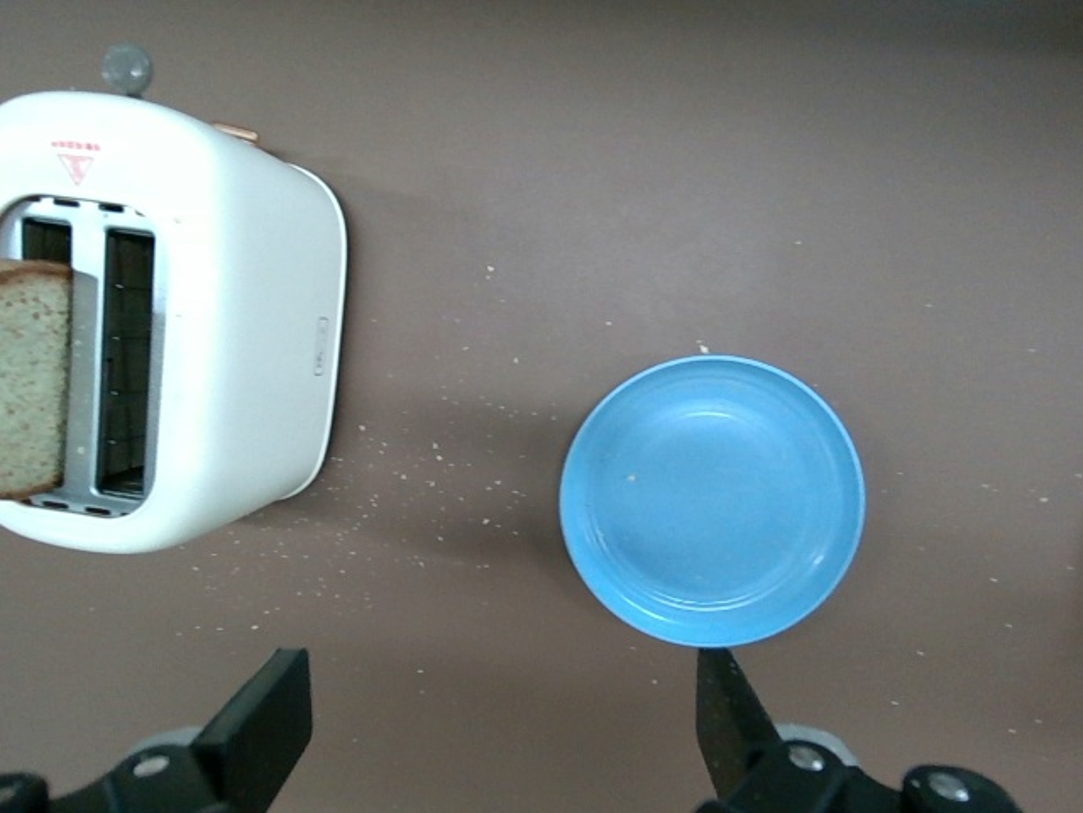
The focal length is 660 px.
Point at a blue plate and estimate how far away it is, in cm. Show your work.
Pixel: (713, 486)
Edge pixels: (560, 501), (863, 501)
Span in pixels = 863 − 560 = 303 px
Actual span ≈ 19.9 cm
Distance = focal length × actual span ÷ span in pixels = 660 × 19.9 ÷ 303 = 43.3 cm
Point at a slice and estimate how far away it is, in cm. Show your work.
Pixel: (36, 288)
Edge pixels: (36, 261), (36, 492)
Span in pixels = 492 − 261 = 231 px
Actual span ≈ 10.9 cm
Distance = focal length × actual span ÷ span in pixels = 660 × 10.9 ÷ 231 = 31.1 cm
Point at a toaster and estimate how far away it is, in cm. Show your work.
Pixel: (205, 244)
Edge pixels: (173, 110), (173, 544)
Span in pixels = 544 − 110 = 434 px
Actual span ≈ 20.8 cm
Distance = focal length × actual span ÷ span in pixels = 660 × 20.8 ÷ 434 = 31.6 cm
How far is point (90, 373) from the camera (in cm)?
31.6
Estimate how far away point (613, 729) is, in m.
0.488
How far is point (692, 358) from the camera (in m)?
0.425
